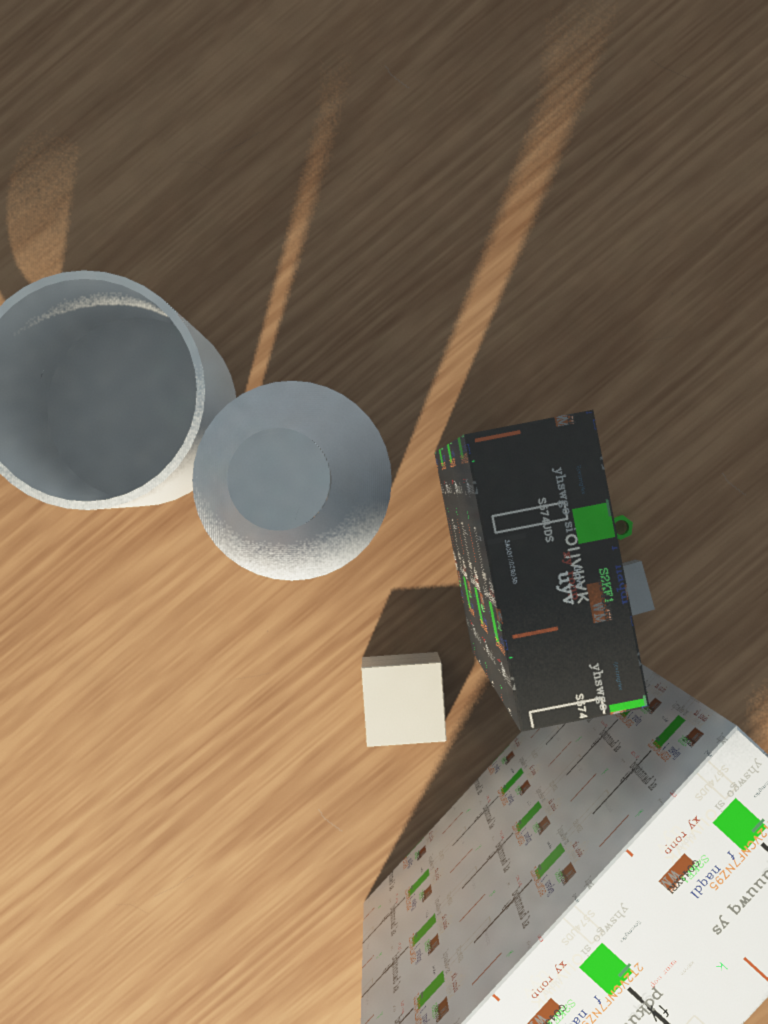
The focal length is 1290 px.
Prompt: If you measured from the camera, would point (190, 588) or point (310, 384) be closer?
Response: Point (310, 384).

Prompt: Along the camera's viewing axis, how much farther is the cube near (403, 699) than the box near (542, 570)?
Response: 6.3 in.

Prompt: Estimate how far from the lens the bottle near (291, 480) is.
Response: 14.8 in.

